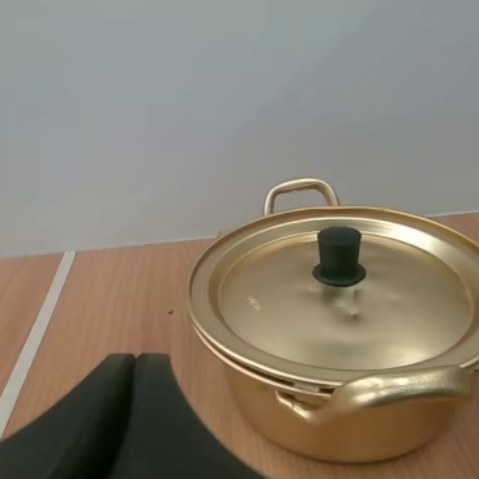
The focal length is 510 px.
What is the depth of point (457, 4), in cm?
38.5
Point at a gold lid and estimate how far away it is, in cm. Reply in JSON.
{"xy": [433, 302], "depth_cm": 25.3}
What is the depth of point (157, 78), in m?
0.419
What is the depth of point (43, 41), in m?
0.404
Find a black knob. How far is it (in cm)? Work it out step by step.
Location: (337, 269)
Opposite edges: (339, 227), (339, 286)
Apparent size = 286 - 227 = 59 px
True size: about 3.1 cm
Depth = focal length * true size / apparent size = 510 * 3.1 / 59 = 26.8 cm
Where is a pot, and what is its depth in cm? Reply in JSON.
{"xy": [353, 320], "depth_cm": 24.5}
